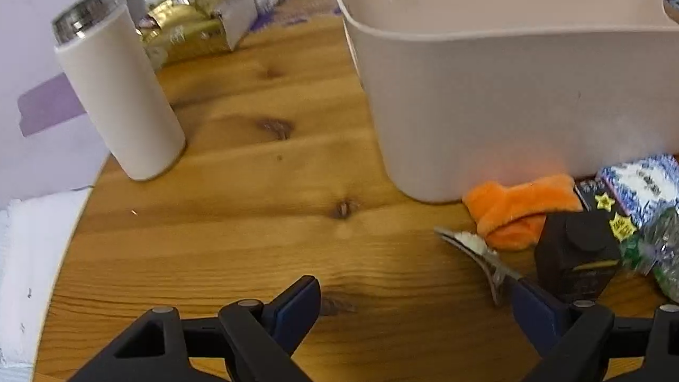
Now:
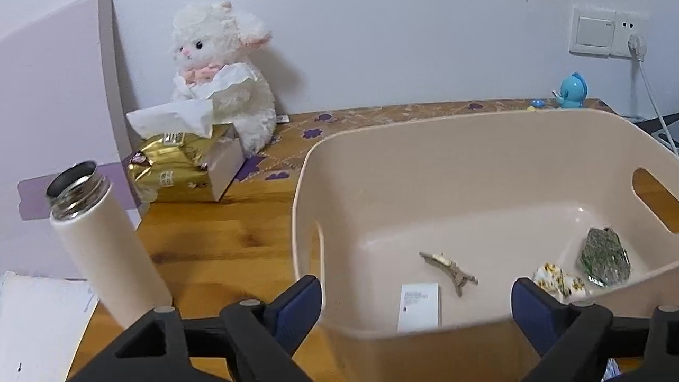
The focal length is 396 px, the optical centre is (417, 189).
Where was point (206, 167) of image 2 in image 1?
[220, 16]
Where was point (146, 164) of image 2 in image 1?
[155, 27]
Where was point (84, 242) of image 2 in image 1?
[94, 69]
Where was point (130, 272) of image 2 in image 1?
[142, 99]
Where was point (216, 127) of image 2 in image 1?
out of view
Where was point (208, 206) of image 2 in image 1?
[223, 56]
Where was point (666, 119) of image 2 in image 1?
out of view
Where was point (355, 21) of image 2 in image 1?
out of view
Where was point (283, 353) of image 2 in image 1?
on the gripper
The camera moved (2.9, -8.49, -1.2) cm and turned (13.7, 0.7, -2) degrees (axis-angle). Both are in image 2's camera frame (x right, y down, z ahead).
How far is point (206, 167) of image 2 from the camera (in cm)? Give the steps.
Match in image 1: (220, 16)
Lens distortion: too large to triangulate
Depth by eye: about 42.4 cm
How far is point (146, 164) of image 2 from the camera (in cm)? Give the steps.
Match in image 1: (155, 27)
Lens distortion: too large to triangulate
Depth by eye: about 43.0 cm
